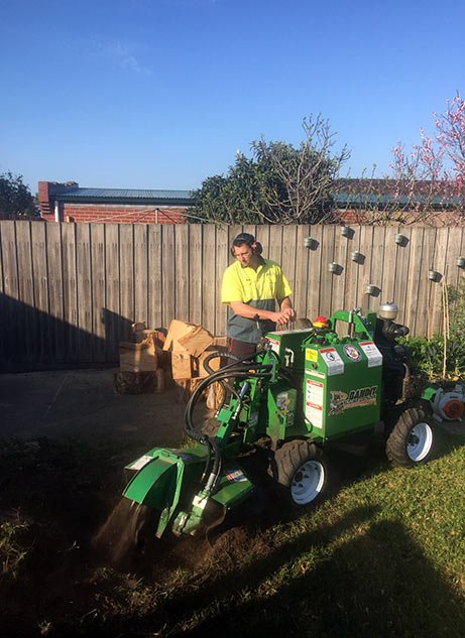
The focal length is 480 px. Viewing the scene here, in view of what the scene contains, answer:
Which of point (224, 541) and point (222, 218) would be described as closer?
point (224, 541)

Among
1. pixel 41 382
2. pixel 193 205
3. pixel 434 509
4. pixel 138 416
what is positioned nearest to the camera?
pixel 434 509

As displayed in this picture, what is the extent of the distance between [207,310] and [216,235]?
1172 mm

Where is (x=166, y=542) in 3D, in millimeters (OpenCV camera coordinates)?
(-410, 1402, 3035)

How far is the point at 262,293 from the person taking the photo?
4.43 metres

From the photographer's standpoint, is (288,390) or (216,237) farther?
(216,237)

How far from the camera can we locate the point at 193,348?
617 centimetres

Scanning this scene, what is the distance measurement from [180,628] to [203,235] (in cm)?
572

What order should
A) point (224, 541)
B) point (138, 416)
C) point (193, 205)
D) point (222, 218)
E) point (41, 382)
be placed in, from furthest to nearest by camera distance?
point (193, 205) → point (222, 218) → point (41, 382) → point (138, 416) → point (224, 541)

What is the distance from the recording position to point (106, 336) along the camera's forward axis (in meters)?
7.45

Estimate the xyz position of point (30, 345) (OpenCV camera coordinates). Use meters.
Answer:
(-3.03, 0.39, 7.29)

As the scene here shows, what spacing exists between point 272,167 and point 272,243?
4.54m

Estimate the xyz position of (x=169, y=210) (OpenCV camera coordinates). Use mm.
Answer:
(-2212, -3854, 17156)

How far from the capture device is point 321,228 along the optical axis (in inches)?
298

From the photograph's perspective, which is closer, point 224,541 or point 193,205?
point 224,541

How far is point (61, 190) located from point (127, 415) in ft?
55.7

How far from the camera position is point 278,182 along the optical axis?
11375mm

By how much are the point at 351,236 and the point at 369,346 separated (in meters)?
4.06

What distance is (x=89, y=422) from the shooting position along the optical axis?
520cm

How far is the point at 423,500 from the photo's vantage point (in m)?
3.74

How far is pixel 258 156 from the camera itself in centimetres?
1191

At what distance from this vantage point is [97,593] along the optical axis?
2.59 m

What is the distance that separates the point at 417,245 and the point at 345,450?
14.7ft
